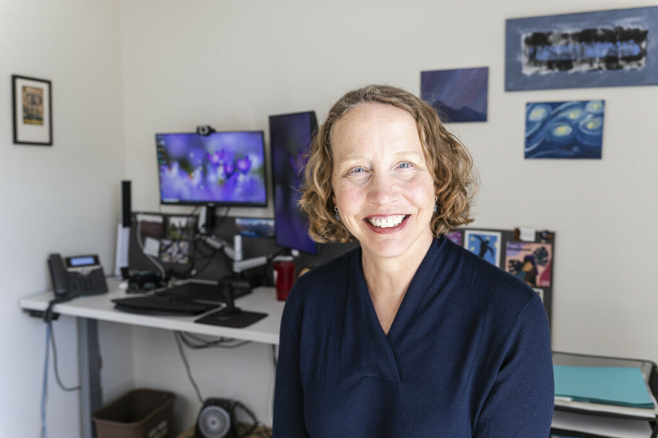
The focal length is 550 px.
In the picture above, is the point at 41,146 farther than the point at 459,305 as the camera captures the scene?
Yes

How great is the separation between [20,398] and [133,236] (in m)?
1.00

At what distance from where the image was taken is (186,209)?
10.0 feet

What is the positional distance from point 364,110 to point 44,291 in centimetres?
220

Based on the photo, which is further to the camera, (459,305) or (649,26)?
(649,26)

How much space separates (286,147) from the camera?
2398 mm

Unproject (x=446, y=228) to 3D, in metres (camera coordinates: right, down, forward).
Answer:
(0.28, 0.02, 1.30)

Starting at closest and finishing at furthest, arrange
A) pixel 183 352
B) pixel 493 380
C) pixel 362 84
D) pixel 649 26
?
pixel 493 380 < pixel 649 26 < pixel 362 84 < pixel 183 352

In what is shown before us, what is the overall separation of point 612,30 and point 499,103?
476 millimetres

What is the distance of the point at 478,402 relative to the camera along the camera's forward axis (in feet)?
3.52

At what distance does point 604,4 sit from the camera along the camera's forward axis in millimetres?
2090

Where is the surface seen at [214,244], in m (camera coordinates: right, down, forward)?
(-0.60, 0.13, 2.85)

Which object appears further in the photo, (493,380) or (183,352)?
(183,352)

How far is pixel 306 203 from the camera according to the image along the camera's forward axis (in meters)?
1.37

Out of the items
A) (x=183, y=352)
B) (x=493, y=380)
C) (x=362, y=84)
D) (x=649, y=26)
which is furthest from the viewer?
(x=183, y=352)

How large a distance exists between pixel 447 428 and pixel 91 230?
2.46 meters

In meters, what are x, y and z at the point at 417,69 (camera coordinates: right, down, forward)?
(0.39, -0.66, 2.42)

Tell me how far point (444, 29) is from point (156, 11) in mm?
1621

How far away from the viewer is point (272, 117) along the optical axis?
245 cm

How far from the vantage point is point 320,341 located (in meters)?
1.27

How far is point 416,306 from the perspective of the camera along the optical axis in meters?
1.18

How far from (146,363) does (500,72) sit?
8.14ft

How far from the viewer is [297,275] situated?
246 cm
